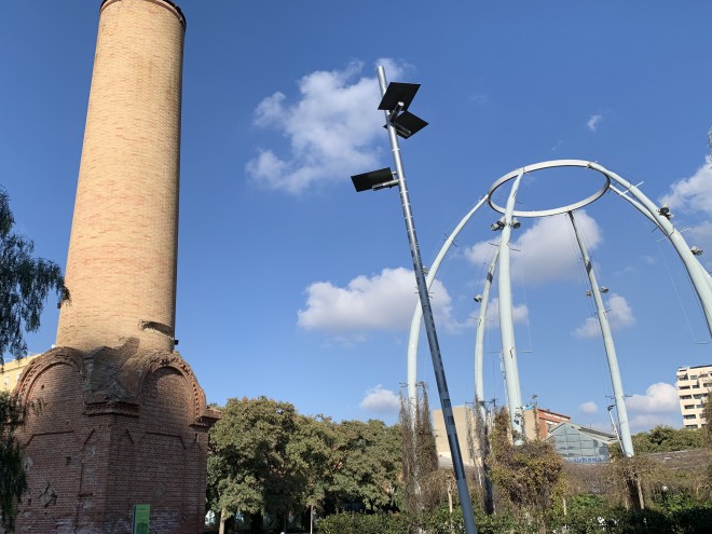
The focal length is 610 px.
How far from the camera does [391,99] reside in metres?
8.36

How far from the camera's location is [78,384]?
1422cm

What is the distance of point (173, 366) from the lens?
1559 cm

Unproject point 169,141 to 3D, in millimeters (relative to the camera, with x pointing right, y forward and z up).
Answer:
(-5392, 17655, 3615)

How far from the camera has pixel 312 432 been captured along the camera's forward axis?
122ft

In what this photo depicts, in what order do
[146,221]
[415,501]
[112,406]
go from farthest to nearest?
[415,501] → [146,221] → [112,406]

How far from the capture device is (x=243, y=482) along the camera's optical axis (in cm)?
3333

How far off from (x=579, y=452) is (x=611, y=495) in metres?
37.7

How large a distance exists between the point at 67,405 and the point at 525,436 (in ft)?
50.6

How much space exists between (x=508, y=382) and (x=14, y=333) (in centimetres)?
2113

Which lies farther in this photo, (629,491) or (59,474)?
(629,491)

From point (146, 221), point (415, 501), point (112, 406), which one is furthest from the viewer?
point (415, 501)

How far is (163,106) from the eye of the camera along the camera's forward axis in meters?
17.7

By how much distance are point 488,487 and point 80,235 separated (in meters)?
19.8

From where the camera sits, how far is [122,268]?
15.6 meters

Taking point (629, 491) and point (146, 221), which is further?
point (629, 491)

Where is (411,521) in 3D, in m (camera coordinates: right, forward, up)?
(1.73, 19.09, -7.98)

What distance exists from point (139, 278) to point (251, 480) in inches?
823

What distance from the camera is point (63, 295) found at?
11.2m

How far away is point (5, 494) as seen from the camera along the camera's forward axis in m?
9.46

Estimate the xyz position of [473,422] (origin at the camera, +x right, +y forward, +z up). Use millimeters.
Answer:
(6135, 32393, -8186)

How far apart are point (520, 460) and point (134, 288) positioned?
13.2 m

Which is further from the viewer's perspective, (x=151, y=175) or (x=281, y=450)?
(x=281, y=450)
